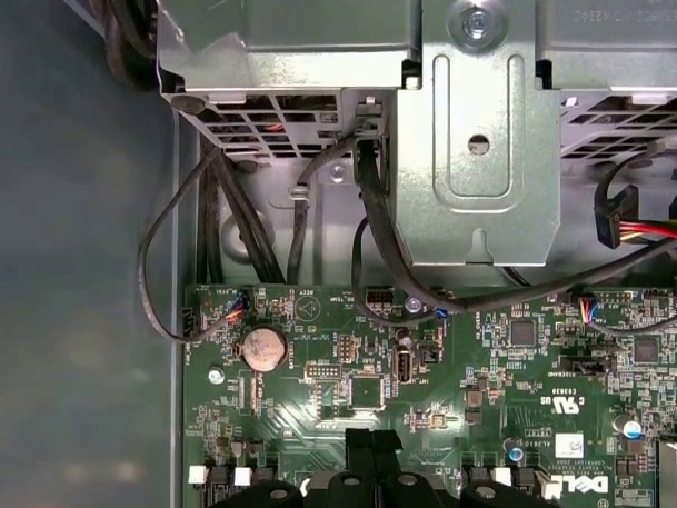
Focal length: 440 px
Operator: Work out how far the point at x=211, y=304 is from the camera's viewpoint. Give it in centimeters. Return JSON.
Robot: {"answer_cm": 21.3}
Operator: Estimate how far the point at x=129, y=477 lies from the point at x=211, y=304 in the physical scene. Give it in centimeters. Return JSON.
Robot: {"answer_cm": 8.0}
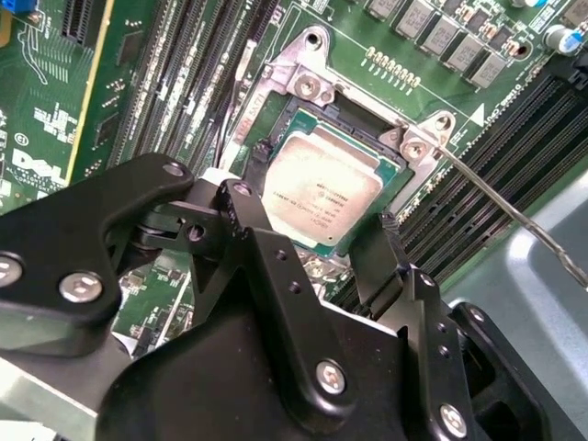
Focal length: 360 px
Operator: Work out how far the point at x=417, y=221 is from the camera's viewpoint. Give it in centimeters. Return JSON.
Robot: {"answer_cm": 15.7}
Operator: Estimate how far the point at x=23, y=252 lies from the point at x=417, y=221 in the physical scene. Give it in centimeters. Return JSON.
Robot: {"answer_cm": 13.9}
